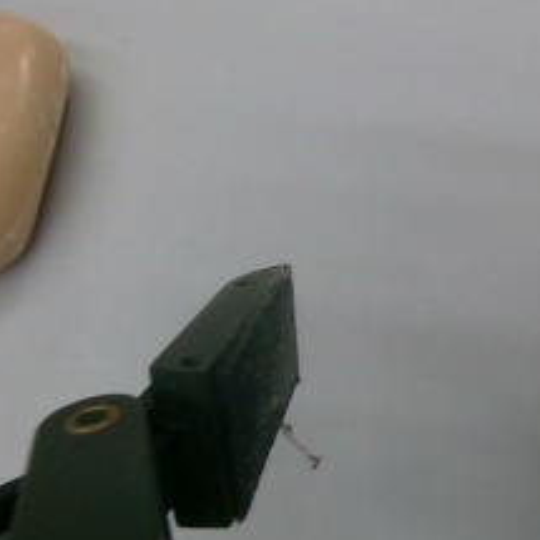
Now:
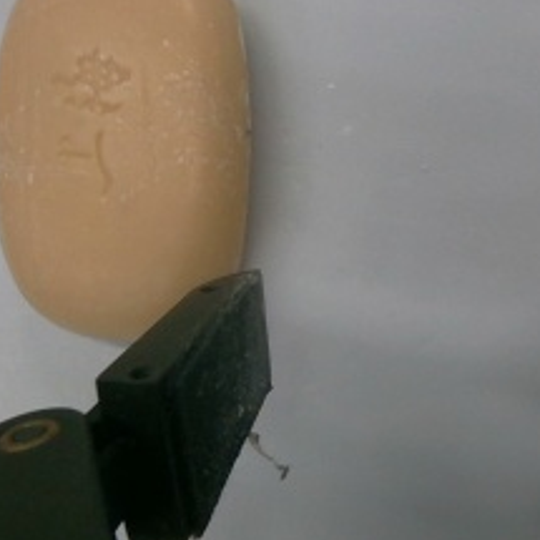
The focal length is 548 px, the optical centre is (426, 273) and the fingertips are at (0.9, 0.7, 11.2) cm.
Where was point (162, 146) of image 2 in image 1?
out of view
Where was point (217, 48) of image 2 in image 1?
[34, 65]
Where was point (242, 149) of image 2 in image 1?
[44, 133]
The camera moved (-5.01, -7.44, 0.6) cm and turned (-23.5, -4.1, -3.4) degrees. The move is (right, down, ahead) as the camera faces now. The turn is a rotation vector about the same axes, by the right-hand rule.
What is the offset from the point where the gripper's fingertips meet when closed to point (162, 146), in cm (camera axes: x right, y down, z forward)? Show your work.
Same point in image 1: out of view, so can't triangulate
Depth ≈ 11.2 cm
Right of the camera = (x − centre x) × depth / focal length = (162 − 426) × 11.2 / 548 = -5.4 cm
Down from the camera = (y − centre y) × depth / focal length = (146 − 273) × 11.2 / 548 = -2.6 cm
Offset = (right, down, depth) − fingertips = (-5.4, -2.6, 11.2) − (0.9, 0.7, 11.2) = (-6.3, -3.3, 0.0) cm
Would closing now pinch that exact spot? no
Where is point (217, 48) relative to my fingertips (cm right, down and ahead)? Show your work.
Same point in image 1: (34, 65)
Lens distortion: small
Corrected for the turn = (34, 65) rotated by (23.5, 4.1, 3.4) degrees = (7, -269)
Shift in y = -269 − 48 = -317 px
Pixels from centre = -269 − 273 = -542 px
Depth = (focal length × move down − pixels from centre × move ahead) / shift = (548 × (-7.44) − (-542) × 0.6) / (-317) = (-4077.12 − (-325.2)) / (-317) = -3751.92 / (-317) = 11.8 cm
Right of the camera = (x − centre x) × depth / focal length = (217 − 426) × 11.8 / 548 = -4.5 cm
Down from the camera = (y − centre y) × depth / focal length = (48 − 273) × 11.8 / 548 = -4.8 cm
Offset = (right, down, depth) − fingertips = (-4.5, -4.8, 11.8) − (0.9, 0.7, 11.2) = (-5.4, -5.5, 0.6) cm
Would closing now pinch that exact spot? no
